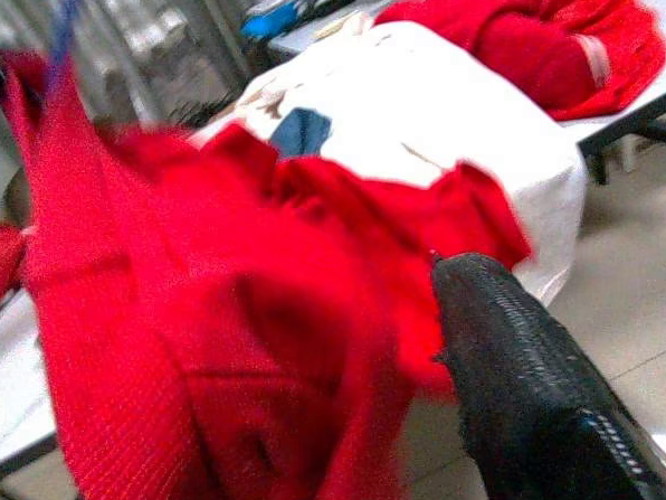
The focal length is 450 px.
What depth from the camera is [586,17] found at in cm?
45.9

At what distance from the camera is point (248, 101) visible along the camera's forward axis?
0.658m

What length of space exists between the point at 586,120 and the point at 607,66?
48mm

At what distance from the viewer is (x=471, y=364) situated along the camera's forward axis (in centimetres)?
7.6

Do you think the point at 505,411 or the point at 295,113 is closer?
the point at 505,411

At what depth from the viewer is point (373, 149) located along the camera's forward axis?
0.362 m

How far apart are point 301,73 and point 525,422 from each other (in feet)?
1.917

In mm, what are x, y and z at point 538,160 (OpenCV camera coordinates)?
(153, -67, 340)

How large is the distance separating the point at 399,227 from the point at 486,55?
8.76 inches

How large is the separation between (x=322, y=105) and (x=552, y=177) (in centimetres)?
25.2

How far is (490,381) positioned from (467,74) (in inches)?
14.84

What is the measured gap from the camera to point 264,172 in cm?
32.2

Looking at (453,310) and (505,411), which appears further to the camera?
(453,310)

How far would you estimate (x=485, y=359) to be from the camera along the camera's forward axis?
0.071 meters

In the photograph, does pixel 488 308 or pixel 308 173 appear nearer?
pixel 488 308

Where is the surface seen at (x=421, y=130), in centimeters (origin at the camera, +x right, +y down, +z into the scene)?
(7.0, -9.5, 35.7)

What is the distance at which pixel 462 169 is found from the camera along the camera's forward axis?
31.8cm

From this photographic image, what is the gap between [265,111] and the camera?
2.115 feet

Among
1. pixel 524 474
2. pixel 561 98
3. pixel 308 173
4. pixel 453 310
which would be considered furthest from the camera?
pixel 561 98

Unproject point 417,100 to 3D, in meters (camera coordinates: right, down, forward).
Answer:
(0.070, -0.126, 0.379)

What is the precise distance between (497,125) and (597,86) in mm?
108

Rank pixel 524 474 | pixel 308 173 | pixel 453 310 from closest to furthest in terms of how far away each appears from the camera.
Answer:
pixel 524 474 → pixel 453 310 → pixel 308 173

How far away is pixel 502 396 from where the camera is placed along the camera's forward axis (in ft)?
0.217
